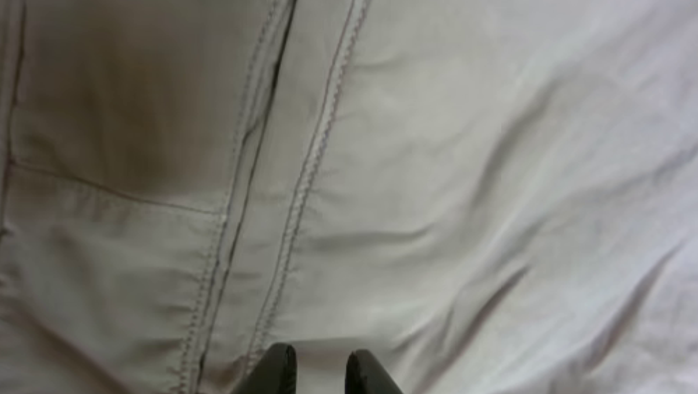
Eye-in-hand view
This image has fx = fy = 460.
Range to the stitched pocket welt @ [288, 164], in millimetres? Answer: Around 130 mm
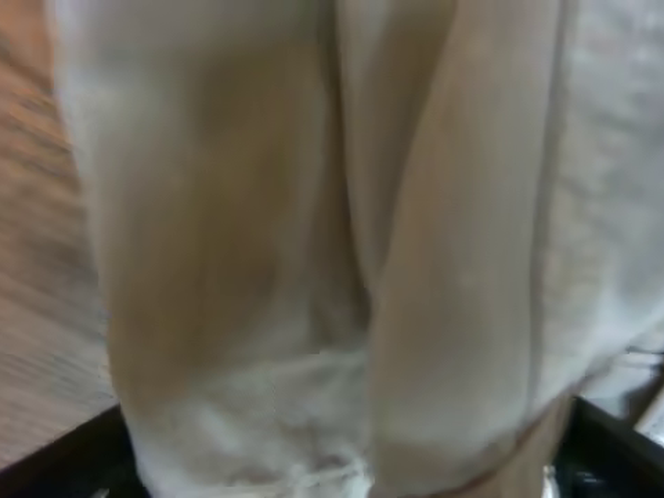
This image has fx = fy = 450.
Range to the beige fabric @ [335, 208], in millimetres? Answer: Around 93 mm
